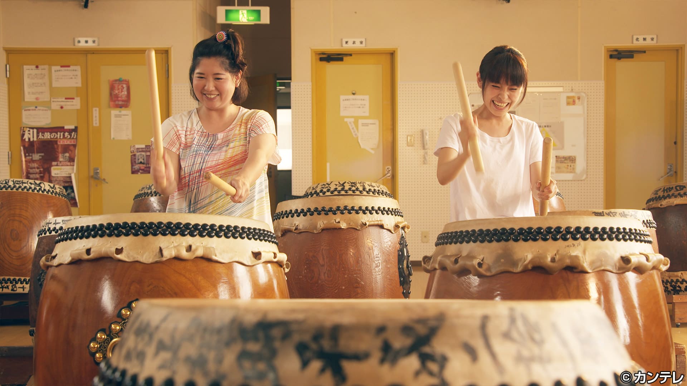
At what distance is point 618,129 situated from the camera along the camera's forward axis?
600cm

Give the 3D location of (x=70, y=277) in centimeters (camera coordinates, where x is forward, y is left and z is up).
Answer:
(96, 46, -14)

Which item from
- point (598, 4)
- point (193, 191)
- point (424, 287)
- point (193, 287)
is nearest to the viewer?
point (193, 287)

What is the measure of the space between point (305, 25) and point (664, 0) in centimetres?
372

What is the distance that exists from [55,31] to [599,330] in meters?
6.62

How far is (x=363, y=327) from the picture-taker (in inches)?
13.6

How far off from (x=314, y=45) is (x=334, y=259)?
4.52m

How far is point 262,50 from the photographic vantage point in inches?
309

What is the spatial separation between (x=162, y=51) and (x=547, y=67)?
4029 mm

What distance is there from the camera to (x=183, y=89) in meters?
6.01

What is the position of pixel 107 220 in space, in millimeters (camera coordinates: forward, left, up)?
(976, 403, -47)

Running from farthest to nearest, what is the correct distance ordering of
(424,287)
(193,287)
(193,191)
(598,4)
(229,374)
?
1. (598,4)
2. (424,287)
3. (193,191)
4. (193,287)
5. (229,374)

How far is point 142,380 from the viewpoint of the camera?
40cm

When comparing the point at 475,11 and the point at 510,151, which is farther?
the point at 475,11

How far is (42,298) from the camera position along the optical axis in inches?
39.8

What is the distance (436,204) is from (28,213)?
4.10 meters

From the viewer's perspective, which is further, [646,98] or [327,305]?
[646,98]

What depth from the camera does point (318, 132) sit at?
20.1 feet

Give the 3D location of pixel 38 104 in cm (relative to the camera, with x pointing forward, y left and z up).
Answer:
(597, 318, 92)

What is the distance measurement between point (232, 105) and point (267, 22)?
14.2 feet

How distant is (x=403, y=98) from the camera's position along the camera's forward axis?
6.00 m

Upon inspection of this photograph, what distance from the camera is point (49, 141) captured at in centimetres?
597

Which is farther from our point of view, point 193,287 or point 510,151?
point 510,151
